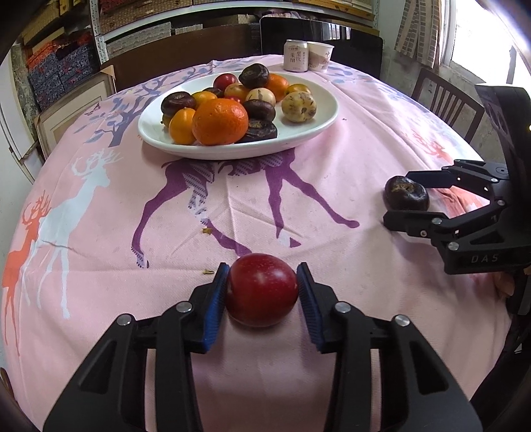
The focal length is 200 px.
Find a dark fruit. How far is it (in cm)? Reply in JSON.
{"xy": [407, 194], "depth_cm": 14.3}
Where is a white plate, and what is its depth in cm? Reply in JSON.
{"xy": [239, 155], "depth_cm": 16.5}
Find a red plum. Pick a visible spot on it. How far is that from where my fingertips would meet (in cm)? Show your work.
Where the fingertips would meet: pixel (262, 272), depth ≈ 13.1 cm
Red plum: pixel (262, 289), depth ≈ 9.3 cm
Forward = object depth - fingertip depth = 9.3 - 13.1 = -3.8 cm
Right of the fingertips ≈ 0.0 cm
Down from the fingertips ≈ -0.1 cm
Total distance = sqrt(forward^2 + right^2 + down^2) = sqrt((-3.8)^2 + 0.0^2 + (-0.1)^2) = 3.8 cm
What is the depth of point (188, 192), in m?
0.171
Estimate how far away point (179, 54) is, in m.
0.793
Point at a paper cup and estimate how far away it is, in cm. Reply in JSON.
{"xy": [320, 56], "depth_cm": 39.0}
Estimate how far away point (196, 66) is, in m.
0.462
